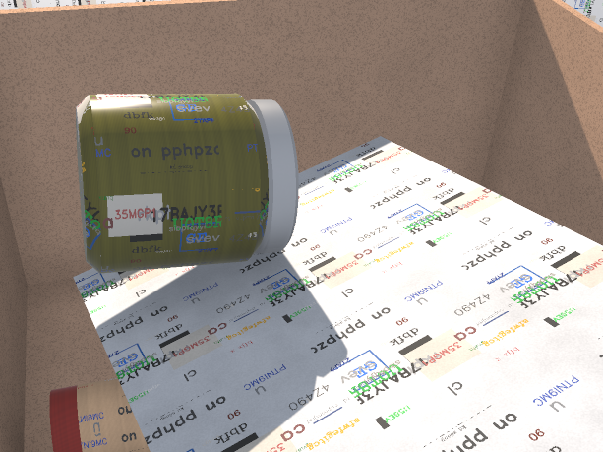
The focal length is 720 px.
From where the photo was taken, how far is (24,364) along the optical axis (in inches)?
19.49

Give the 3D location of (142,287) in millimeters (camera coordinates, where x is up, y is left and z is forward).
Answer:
(-32, 85, 384)

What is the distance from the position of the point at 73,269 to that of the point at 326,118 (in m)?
0.231

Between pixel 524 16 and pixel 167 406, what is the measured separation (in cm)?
40.0

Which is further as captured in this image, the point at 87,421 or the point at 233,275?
the point at 87,421

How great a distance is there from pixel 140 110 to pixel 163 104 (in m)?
0.012

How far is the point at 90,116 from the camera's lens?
0.316 meters

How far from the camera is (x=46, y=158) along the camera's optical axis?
1.663ft

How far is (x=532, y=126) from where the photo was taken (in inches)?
21.58

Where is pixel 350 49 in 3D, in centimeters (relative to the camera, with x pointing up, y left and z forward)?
(12.7, -3.6, 52.2)

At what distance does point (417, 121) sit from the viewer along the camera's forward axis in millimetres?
577

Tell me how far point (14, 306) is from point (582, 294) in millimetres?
365

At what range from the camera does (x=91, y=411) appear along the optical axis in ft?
1.344

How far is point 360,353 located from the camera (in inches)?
11.75

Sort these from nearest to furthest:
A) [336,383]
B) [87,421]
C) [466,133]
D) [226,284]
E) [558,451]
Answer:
[558,451] → [336,383] → [226,284] → [87,421] → [466,133]

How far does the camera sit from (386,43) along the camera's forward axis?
527mm

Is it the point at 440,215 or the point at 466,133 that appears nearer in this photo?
the point at 440,215
